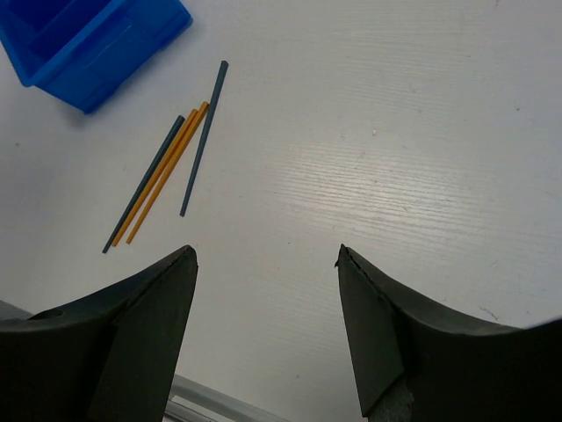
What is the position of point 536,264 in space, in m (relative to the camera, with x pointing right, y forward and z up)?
(0.209, 0.279, -0.039)

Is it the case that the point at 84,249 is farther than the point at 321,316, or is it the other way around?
the point at 84,249

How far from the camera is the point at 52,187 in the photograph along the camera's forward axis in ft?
1.486

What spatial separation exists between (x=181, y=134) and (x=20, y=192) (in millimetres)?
260

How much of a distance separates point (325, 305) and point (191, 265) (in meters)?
0.209

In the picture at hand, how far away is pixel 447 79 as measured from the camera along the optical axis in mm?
326

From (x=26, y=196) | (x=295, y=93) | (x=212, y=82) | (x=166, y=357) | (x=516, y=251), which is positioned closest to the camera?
(x=166, y=357)

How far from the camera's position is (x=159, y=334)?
105mm

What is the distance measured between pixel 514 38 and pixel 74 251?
52.9 cm

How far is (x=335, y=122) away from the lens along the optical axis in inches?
13.86

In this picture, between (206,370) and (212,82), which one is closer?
(206,370)

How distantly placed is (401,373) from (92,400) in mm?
65

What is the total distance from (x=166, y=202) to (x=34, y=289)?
216 mm

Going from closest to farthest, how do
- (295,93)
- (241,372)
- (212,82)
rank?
(241,372) → (295,93) → (212,82)

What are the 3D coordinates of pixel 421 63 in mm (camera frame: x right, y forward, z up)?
(139, 336, 150)

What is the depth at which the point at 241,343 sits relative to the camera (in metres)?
0.342

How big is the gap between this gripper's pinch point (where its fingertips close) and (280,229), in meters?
0.200

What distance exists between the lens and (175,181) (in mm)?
397

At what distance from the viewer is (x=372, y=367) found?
96 millimetres

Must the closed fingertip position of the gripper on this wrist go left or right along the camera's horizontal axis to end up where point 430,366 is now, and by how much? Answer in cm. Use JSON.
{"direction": "right", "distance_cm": 3.2}

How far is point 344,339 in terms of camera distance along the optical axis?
31.4cm

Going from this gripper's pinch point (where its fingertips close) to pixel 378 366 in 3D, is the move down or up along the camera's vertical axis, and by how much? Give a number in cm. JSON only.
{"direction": "down", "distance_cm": 2.3}

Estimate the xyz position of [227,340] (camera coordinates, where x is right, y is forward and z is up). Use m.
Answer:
(-0.054, 0.346, -0.125)

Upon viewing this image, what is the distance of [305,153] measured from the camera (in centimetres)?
35.6

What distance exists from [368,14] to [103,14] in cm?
28.1

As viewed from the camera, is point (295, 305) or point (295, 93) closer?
point (295, 305)

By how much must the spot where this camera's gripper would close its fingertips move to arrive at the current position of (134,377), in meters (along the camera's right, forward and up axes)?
(-0.032, -0.061, -0.025)
